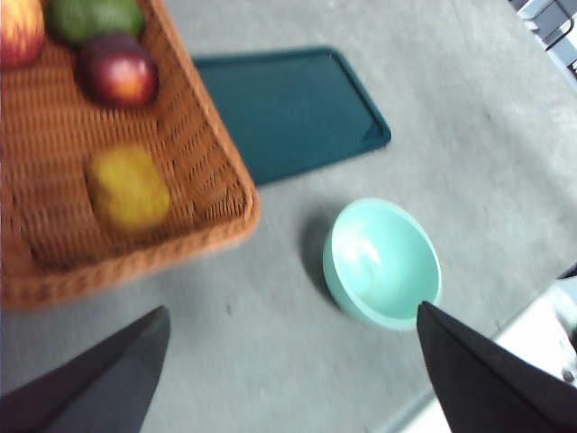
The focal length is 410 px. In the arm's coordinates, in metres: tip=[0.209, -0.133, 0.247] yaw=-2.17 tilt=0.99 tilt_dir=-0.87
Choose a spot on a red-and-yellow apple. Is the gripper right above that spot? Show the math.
Red-and-yellow apple: at (18, 31)
Spot straight below the gripper: (181, 416)
Gap right in the image ≈ -0.174 m
Gap up in the image ≈ 0.252 m
Image right, in the arm's axes = (cos(yaw), sin(yaw)) = (cos(-2.17), sin(-2.17)) = (-0.564, -0.826)
Image up, in the arm's axes = (-sin(yaw), cos(yaw)) = (0.826, -0.564)
Move = gap right * image right + gap up * image up = -0.174 * (-0.564, -0.826) + 0.252 * (0.826, -0.564) = (0.306, 0.002) m
Goal = tip + move = (0.209, -0.133) + (0.306, 0.002) = (0.515, -0.131) m
Length of the move = sqrt(0.306^2 + 0.002^2) = 0.306 m
Lined up (within 0.02 m)? 0.306 >= 0.02, so no
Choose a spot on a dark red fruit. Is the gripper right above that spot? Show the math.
Dark red fruit: at (118, 73)
Spot straight below the gripper: (181, 416)
Gap right in the image ≈ -0.098 m
Gap up in the image ≈ 0.241 m
Image right, in the arm's axes = (cos(yaw), sin(yaw)) = (cos(-2.17), sin(-2.17)) = (-0.564, -0.826)
Image up, in the arm's axes = (-sin(yaw), cos(yaw)) = (0.826, -0.564)
Move = gap right * image right + gap up * image up = -0.098 * (-0.564, -0.826) + 0.241 * (0.826, -0.564) = (0.254, -0.055) m
Goal = tip + move = (0.209, -0.133) + (0.254, -0.055) = (0.463, -0.188) m
Length of the move = sqrt(0.254^2 + (-0.055)^2) = 0.260 m
Lined up (within 0.02 m)? 0.260 >= 0.02, so no
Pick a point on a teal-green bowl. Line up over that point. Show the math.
Teal-green bowl: at (382, 261)
Spot straight below the gripper: (181, 416)
Gap right in the image ≈ 0.190 m
Gap up in the image ≈ 0.159 m
Image right, in the arm's axes = (cos(yaw), sin(yaw)) = (cos(-2.17), sin(-2.17)) = (-0.564, -0.826)
Image up, in the arm's axes = (-sin(yaw), cos(yaw)) = (0.826, -0.564)
Move = gap right * image right + gap up * image up = 0.190 * (-0.564, -0.826) + 0.159 * (0.826, -0.564) = (0.024, -0.247) m
Goal = tip + move = (0.209, -0.133) + (0.024, -0.247) = (0.233, -0.380) m
Length of the move = sqrt(0.024^2 + (-0.247)^2) = 0.248 m
Lined up already (within 0.02 m)? 0.248 >= 0.02, so no
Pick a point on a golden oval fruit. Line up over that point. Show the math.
Golden oval fruit: at (128, 188)
Spot straight below the gripper: (181, 416)
Gap right in the image ≈ -0.069 m
Gap up in the image ≈ 0.140 m
Image right, in the arm's axes = (cos(yaw), sin(yaw)) = (cos(-2.17), sin(-2.17)) = (-0.564, -0.826)
Image up, in the arm's axes = (-sin(yaw), cos(yaw)) = (0.826, -0.564)
Move = gap right * image right + gap up * image up = -0.069 * (-0.564, -0.826) + 0.140 * (0.826, -0.564) = (0.155, -0.022) m
Goal = tip + move = (0.209, -0.133) + (0.155, -0.022) = (0.364, -0.155) m
Length of the move = sqrt(0.155^2 + (-0.022)^2) = 0.157 m
Lined up already (within 0.02 m)? 0.157 >= 0.02, so no
